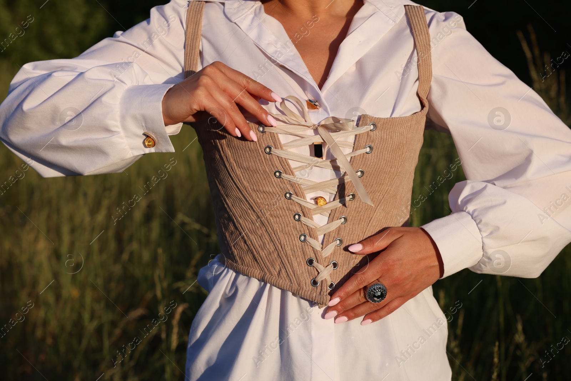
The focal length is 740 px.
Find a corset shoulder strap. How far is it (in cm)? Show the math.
Position in the image: (421, 48)
Edges: (415, 5), (427, 105)
Apparent span = sqrt((427 - 415)^2 + (105 - 5)^2) = 101 px
Actual span: about 13.9 cm
Distance = focal length * actual span / apparent span = 740 * 13.9 / 101 = 101.8 cm
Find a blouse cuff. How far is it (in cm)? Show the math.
Position in the image: (145, 118)
Edges: (140, 84), (150, 152)
Apparent span = sqrt((150 - 140)^2 + (152 - 84)^2) = 69 px
Actual span: about 9.1 cm
Distance = focal length * actual span / apparent span = 740 * 9.1 / 69 = 97.6 cm
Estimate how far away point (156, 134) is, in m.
0.991
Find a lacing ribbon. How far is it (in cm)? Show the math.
Position in the image: (325, 186)
Edges: (296, 97), (333, 285)
Apparent span = sqrt((333 - 296)^2 + (285 - 97)^2) = 192 px
Actual span: about 25.9 cm
Distance = focal length * actual span / apparent span = 740 * 25.9 / 192 = 99.8 cm
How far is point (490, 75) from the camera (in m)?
1.039
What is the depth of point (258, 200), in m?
0.996
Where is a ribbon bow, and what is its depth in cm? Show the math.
Position in the image: (326, 138)
Edges: (287, 96), (373, 205)
Apparent span = sqrt((373 - 287)^2 + (205 - 96)^2) = 139 px
Actual span: about 18.5 cm
Distance = focal length * actual span / apparent span = 740 * 18.5 / 139 = 98.5 cm
